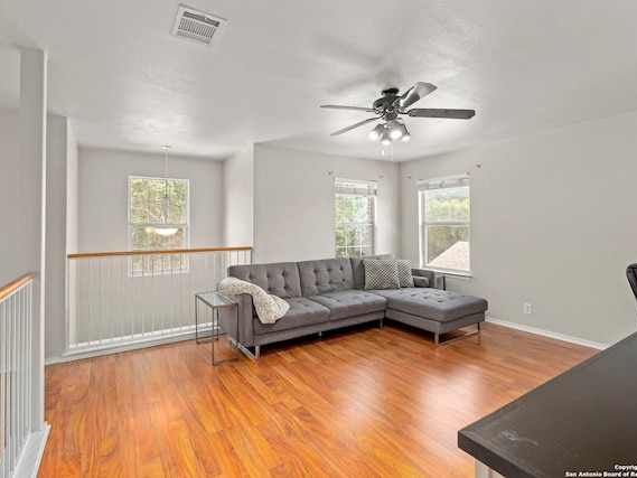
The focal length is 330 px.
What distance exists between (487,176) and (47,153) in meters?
5.29

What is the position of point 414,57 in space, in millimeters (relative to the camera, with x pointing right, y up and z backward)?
(654, 1242, -2288)

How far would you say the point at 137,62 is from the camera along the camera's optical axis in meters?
2.28

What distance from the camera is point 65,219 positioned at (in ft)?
10.7

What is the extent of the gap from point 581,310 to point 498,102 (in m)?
2.55

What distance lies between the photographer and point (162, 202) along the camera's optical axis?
5305 millimetres

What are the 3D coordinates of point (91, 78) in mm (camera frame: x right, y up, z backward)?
(-1796, 1263, -2512)

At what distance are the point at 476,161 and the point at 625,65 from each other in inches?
91.4

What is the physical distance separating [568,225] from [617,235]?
1.45 feet

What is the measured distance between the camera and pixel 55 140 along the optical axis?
3.26 m

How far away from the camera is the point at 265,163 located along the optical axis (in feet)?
15.3

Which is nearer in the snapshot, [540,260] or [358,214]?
[540,260]

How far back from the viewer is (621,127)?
3.56m

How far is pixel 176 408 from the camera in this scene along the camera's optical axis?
2430mm

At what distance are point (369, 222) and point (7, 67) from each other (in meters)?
4.86

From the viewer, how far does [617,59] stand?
2.41 meters

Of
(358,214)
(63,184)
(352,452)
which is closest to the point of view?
(352,452)

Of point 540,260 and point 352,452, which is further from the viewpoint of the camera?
point 540,260

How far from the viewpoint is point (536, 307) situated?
4232 millimetres

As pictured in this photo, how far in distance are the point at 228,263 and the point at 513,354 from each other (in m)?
3.81

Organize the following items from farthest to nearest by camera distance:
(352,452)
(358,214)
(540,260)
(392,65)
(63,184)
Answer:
1. (358,214)
2. (540,260)
3. (63,184)
4. (392,65)
5. (352,452)

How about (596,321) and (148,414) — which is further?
(596,321)

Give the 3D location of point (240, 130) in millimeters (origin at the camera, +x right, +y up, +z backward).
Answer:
(-947, 1304, -3908)
